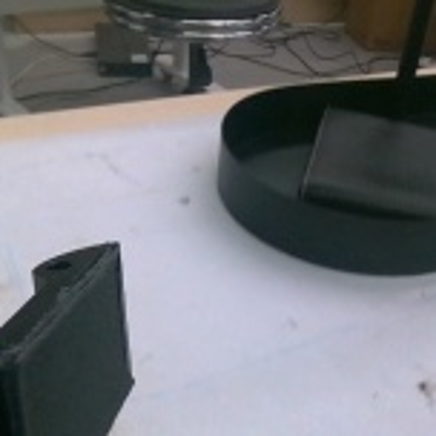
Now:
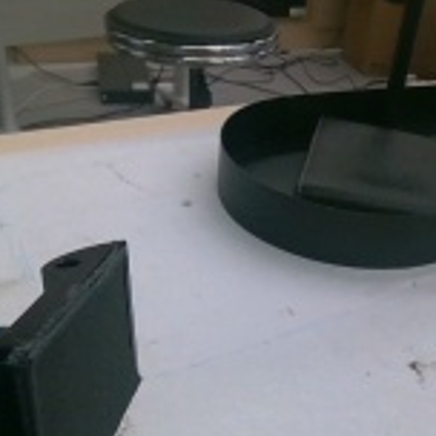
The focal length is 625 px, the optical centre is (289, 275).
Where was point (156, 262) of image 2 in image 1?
[151, 267]
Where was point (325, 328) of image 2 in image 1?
[330, 343]
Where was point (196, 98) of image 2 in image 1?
[196, 75]
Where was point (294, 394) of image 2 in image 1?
[296, 418]
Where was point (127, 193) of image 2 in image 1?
[122, 188]
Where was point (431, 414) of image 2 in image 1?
out of view
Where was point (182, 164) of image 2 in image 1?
[180, 157]
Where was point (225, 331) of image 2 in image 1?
[223, 346]
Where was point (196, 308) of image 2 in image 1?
[193, 319]
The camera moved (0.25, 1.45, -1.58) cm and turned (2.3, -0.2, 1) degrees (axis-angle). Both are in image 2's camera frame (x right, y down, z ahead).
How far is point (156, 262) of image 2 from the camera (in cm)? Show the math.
Same point in image 1: (151, 267)
Lens distortion: small
With the camera's turn undone = (151, 267) rotated by (-2.3, 0.2, -1) degrees = (153, 294)
Parallax in y = 294 - 262 = 32 px
Pixels from centre = 294 - 275 = 19 px
Depth = (focal length × move down - pixels from centre × move ahead) / parallax = (625 × 1.45 - 19 × (-1.58)) / 32 = (906.25 - (-30.02)) / 32 = 936.27 / 32 = 29.3 cm
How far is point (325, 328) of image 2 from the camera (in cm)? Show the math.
Same point in image 1: (330, 343)
Lens distortion: small
With the camera's turn undone = (330, 343) rotated by (-2.3, 0.2, -1) degrees = (334, 368)
Parallax in y = 368 - 328 = 40 px
Pixels from centre = 368 - 275 = 93 px
Depth = (focal length × move down - pixels from centre × move ahead) / parallax = (625 × 1.45 - 93 × (-1.58)) / 40 = (906.25 - (-146.94)) / 40 = 1053.19 / 40 = 26.3 cm
